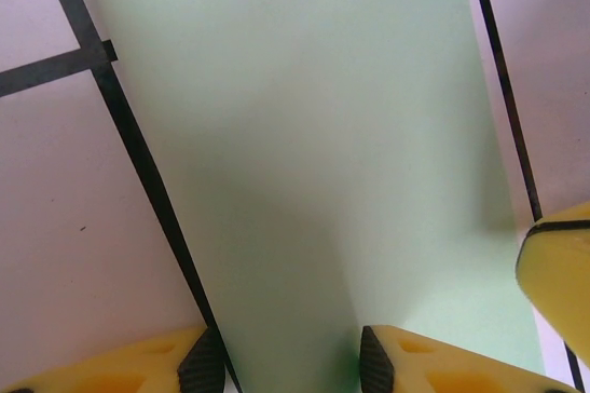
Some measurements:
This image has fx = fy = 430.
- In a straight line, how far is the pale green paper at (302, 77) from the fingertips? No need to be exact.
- 2 in
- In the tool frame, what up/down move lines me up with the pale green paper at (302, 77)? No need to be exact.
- 2 in up
